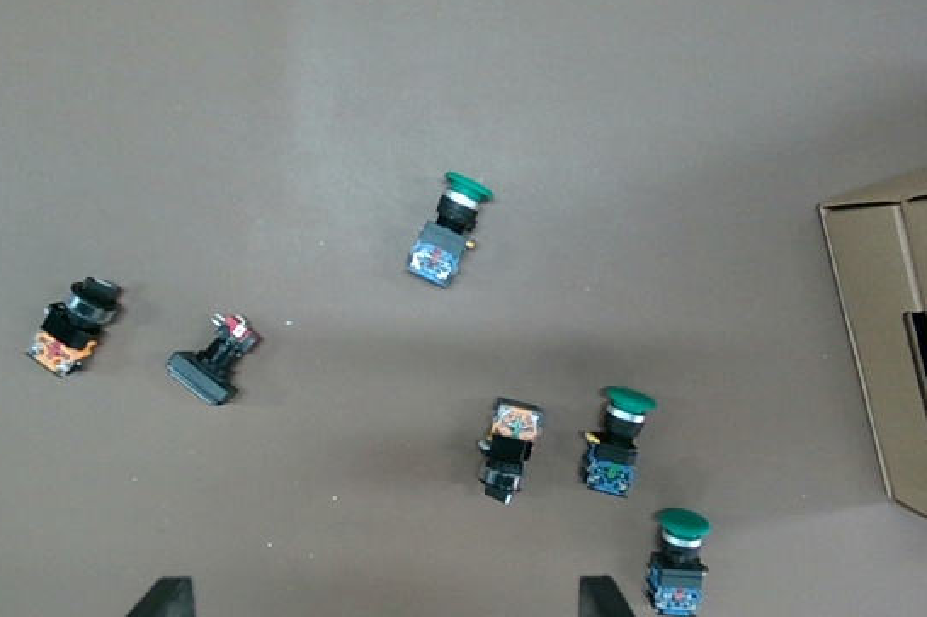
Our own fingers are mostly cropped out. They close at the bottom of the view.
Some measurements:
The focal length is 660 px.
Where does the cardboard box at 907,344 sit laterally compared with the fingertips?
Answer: That's 33.6 centimeters right.
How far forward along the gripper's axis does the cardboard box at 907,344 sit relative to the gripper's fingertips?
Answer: 27.8 centimeters from the fingertips.
